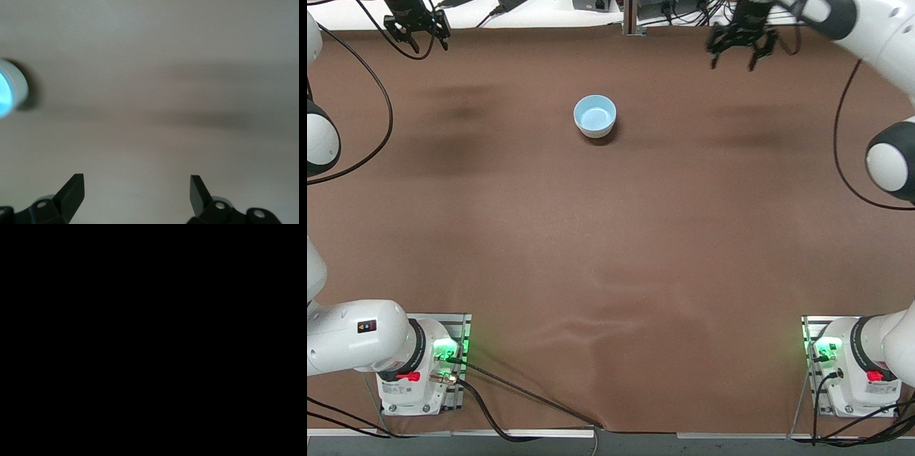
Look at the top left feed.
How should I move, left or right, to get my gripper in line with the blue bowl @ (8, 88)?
left

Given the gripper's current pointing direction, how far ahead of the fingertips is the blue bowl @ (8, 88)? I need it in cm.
approximately 20.0 cm

